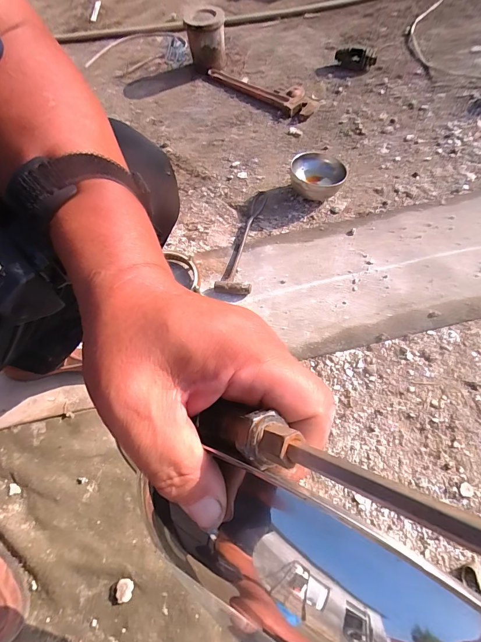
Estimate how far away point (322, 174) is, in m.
0.728
